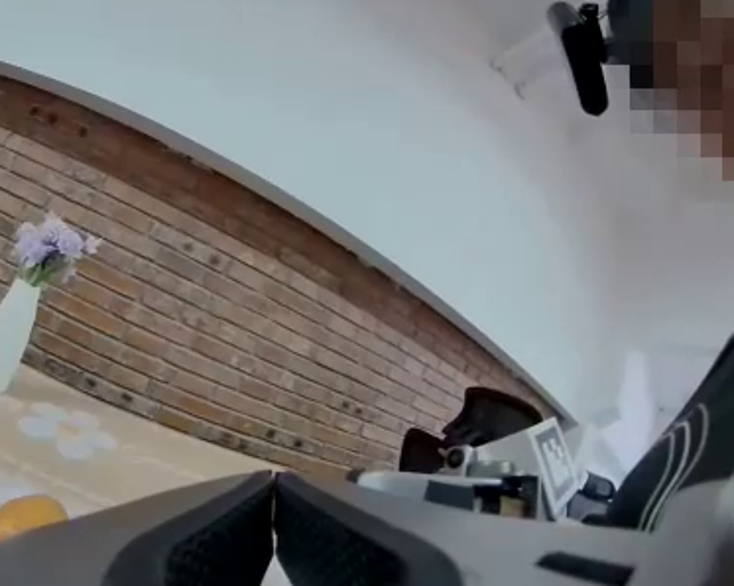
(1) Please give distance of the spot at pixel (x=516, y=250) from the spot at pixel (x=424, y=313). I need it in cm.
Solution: Around 55.6cm, point to point.
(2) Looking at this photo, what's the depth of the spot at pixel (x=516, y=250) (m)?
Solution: Roughly 1.369m from the viewpoint.
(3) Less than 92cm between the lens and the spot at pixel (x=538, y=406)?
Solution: no
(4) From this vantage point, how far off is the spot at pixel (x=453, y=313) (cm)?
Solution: It's 114.1cm away.
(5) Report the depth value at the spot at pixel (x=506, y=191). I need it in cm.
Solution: That's 134.5cm.
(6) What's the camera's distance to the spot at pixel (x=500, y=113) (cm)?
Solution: Estimated at 138.7cm.
